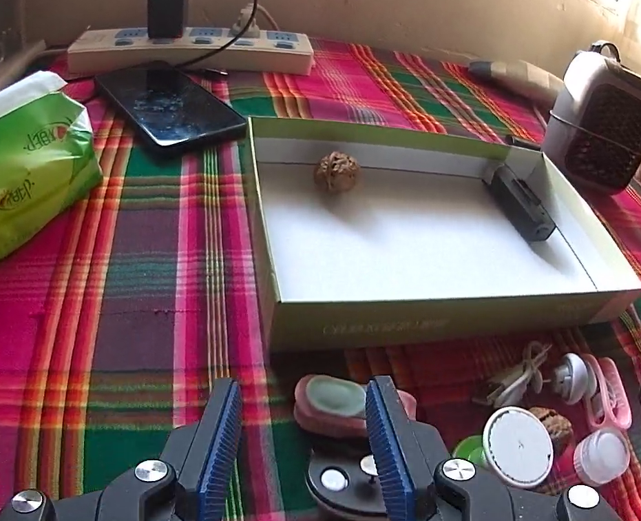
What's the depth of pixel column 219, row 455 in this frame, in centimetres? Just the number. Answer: 9
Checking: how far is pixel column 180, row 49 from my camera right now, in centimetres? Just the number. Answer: 36
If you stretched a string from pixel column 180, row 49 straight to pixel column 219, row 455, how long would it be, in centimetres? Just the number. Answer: 39
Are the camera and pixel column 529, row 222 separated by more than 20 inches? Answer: no
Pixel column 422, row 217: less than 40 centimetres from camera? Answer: yes
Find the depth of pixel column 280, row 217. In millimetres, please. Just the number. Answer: 240
